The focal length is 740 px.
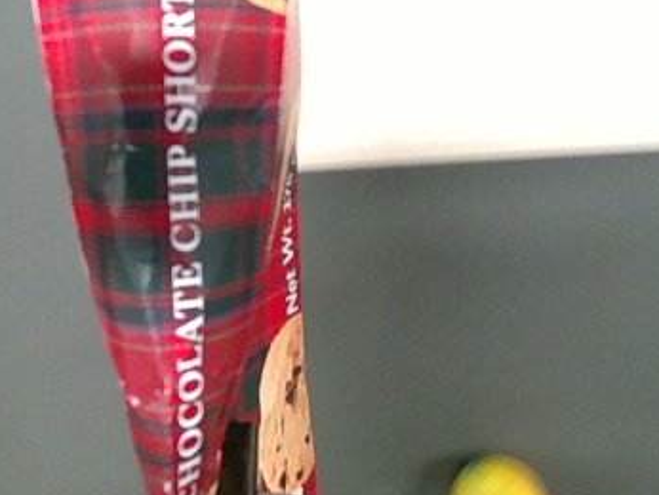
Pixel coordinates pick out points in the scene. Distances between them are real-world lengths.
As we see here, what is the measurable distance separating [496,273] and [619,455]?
14.3 centimetres

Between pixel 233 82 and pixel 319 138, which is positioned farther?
pixel 319 138

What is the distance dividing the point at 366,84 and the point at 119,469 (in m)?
0.267

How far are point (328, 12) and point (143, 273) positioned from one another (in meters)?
0.293

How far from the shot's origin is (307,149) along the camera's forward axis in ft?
1.251

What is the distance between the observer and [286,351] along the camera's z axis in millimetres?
165

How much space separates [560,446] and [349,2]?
286mm

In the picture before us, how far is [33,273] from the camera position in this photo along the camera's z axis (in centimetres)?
39.6

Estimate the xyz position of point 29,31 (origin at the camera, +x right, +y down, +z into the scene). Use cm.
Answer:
(-15.0, -10.8, 35.1)

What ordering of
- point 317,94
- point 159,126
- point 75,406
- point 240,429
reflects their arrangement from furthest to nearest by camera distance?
point 75,406, point 317,94, point 240,429, point 159,126

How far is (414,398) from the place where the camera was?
0.438 meters

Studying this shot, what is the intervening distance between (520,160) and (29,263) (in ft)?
0.887

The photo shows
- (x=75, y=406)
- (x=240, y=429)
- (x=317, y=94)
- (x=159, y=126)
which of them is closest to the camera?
(x=159, y=126)

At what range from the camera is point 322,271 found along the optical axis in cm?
40.7

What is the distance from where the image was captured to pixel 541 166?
1.306 ft

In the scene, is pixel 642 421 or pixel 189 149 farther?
pixel 642 421

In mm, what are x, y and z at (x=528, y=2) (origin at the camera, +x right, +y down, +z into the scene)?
(97, -121, 368)

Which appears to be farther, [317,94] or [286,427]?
[317,94]

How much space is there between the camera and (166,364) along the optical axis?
9.3cm

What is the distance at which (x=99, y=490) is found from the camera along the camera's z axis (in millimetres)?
441

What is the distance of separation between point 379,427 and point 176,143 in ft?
1.242

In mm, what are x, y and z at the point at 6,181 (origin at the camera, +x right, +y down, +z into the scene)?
(-172, -35, 377)

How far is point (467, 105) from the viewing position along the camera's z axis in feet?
1.250
